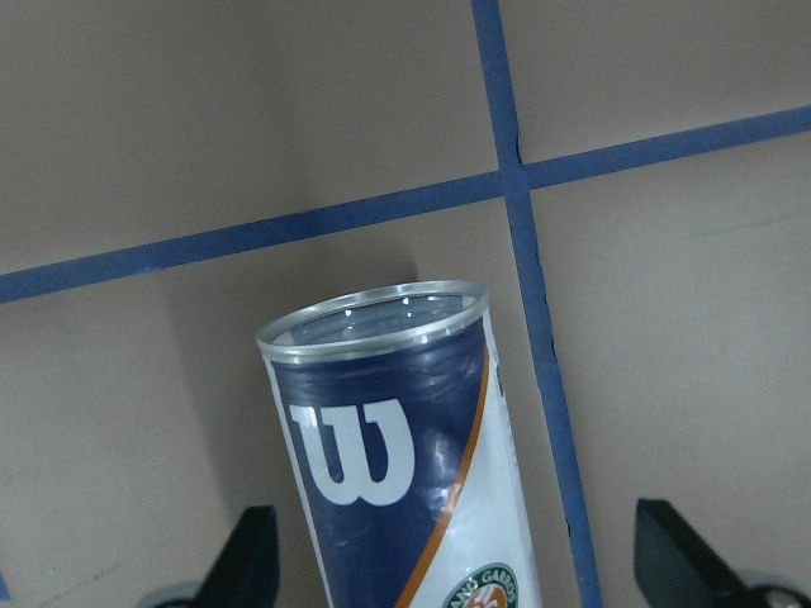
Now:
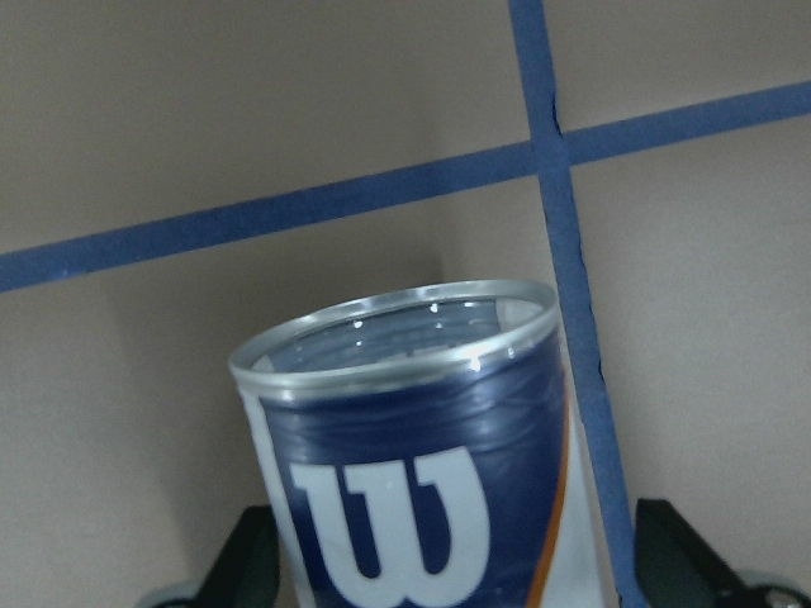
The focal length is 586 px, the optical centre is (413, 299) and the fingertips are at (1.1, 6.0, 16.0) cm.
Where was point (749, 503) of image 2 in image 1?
[673, 456]
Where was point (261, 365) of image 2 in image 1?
[279, 340]
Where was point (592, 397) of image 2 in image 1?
[546, 368]
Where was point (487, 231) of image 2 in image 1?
[464, 240]
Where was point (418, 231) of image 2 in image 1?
[410, 240]
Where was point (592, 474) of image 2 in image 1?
[546, 428]
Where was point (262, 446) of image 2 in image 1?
[276, 393]
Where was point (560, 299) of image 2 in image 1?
[522, 292]
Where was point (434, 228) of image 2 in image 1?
[422, 238]
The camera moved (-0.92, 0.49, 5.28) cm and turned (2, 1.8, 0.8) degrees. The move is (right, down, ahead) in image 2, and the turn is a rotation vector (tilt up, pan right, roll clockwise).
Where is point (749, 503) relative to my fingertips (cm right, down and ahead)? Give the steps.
Match in image 1: (673, 456)
Lens distortion: small
Corrected for the turn = (673, 456) rotated by (-2, -1.8, -0.8) degrees = (656, 472)
Disparity in x = 656 - 749 = -93 px
Pixels from centre = 656 - 413 = 243 px
Depth = (focal length * move right - pixels from centre * move ahead) / disparity = (586 * (-0.92) - 243 * 5.28) / (-93) = (-539.12 - 1283.04) / (-93) = -1822.16 / (-93) = 19.6 cm
Right of the camera = (x - centre x) * depth / focal length = (749 - 413) * 19.6 / 586 = 11.2 cm
Down from the camera = (y - centre y) * depth / focal length = (503 - 299) * 19.6 / 586 = 6.8 cm
From the fingertips = (right, down, depth) - fingertips = (11.2, 6.8, 19.6) - (1.1, 6.0, 16.0) = (10.1, 0.8, 3.6) cm
Between the fingers? no
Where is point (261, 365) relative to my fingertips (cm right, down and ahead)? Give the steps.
Match in image 1: (279, 340)
Lens distortion: small, but the point shifts too little to triangulate reliably
Depth ≈ 15.1 cm
Right of the camera = (x - centre x) * depth / focal length = (261 - 413) * 15.1 / 586 = -3.9 cm
Down from the camera = (y - centre y) * depth / focal length = (365 - 299) * 15.1 / 586 = 1.7 cm
From the fingertips = (right, down, depth) - fingertips = (-3.9, 1.7, 15.1) - (1.1, 6.0, 16.0) = (-5.0, -4.3, -0.9) cm
Between the fingers? no
